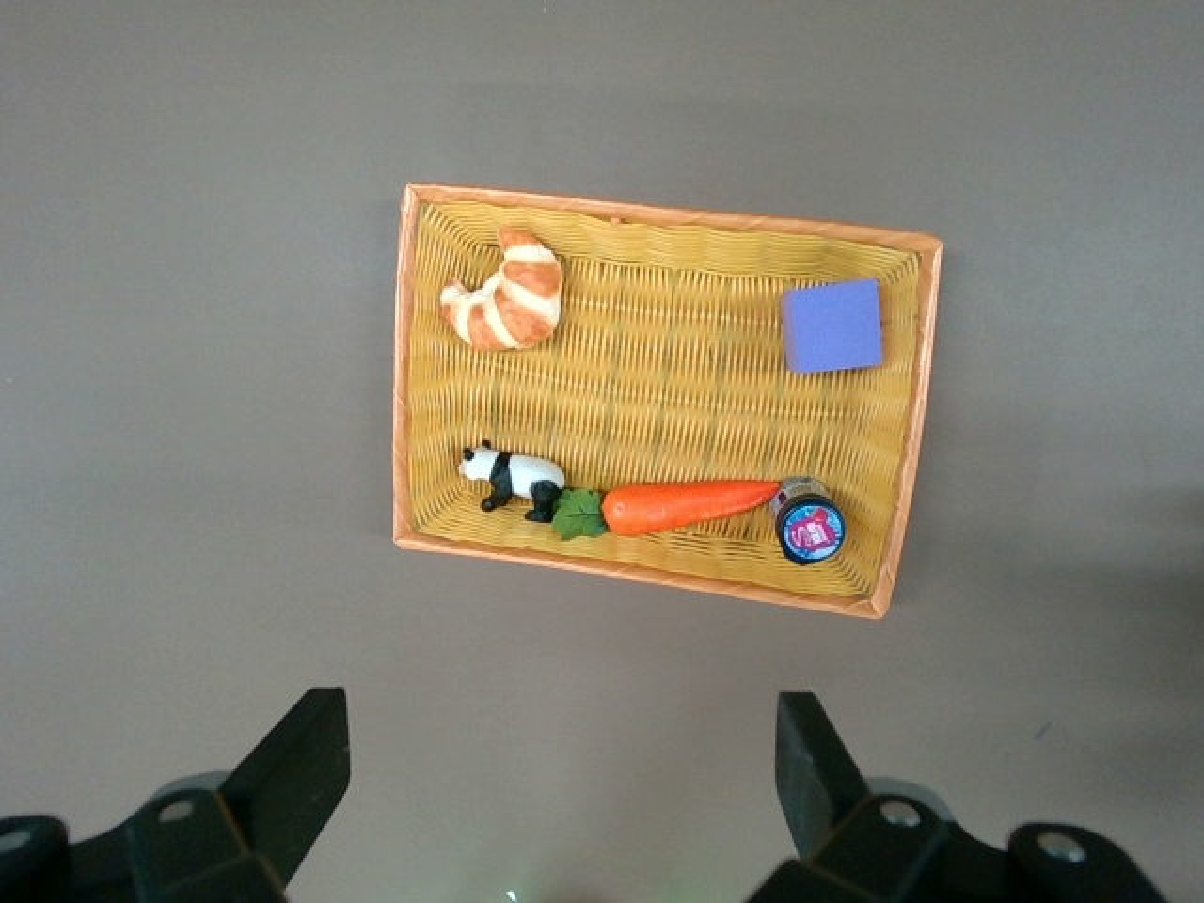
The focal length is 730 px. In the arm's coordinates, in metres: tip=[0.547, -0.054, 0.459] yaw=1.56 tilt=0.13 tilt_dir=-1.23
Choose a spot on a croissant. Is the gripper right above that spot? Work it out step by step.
Croissant: pixel (512, 311)
Where the gripper would land: (664, 460)
Offset right in the image ≈ -0.112 m
Offset up in the image ≈ 0.124 m
Image right, in the arm's axes = (cos(yaw), sin(yaw)) = (cos(1.56), sin(1.56)) = (0.011, 1.000)
Image up, in the arm's axes = (-sin(yaw), cos(yaw)) = (-1.000, 0.011)
Move = offset right * image right + offset up * image up = -0.112 * (0.011, 1.000) + 0.124 * (-1.000, 0.011) = (-0.125, -0.111) m
Target = tip + move = (0.547, -0.054) + (-0.125, -0.111) = (0.422, -0.165) m
Length of the move = sqrt((-0.125)^2 + (-0.111)^2) = 0.167 m
Lined up (within 0.02 m)? 0.167 >= 0.02, so no
